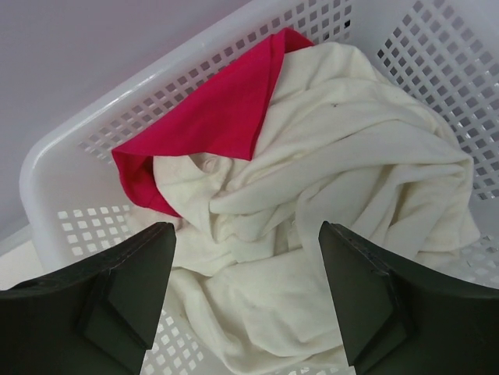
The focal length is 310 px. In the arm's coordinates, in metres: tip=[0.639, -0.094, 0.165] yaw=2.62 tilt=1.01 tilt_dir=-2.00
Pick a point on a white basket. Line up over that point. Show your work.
White basket: pixel (435, 47)
Where the gripper would land: (257, 226)
Error right in the image: about 0.137 m
Error up in the image: about 0.137 m
Image right, in the arm's axes = (cos(yaw), sin(yaw)) = (cos(2.62), sin(2.62)) = (-0.867, 0.498)
Image up, in the arm's axes = (-sin(yaw), cos(yaw)) = (-0.498, -0.867)
Move = error right * image right + error up * image up = 0.137 * (-0.867, 0.498) + 0.137 * (-0.498, -0.867) = (-0.187, -0.051) m
New position = tip + move = (0.639, -0.094) + (-0.187, -0.051) = (0.452, -0.145) m
Distance to move = sqrt((-0.187)^2 + (-0.051)^2) = 0.194 m
Lined up to begin with (within 0.02 m)? 0.194 >= 0.02, so no
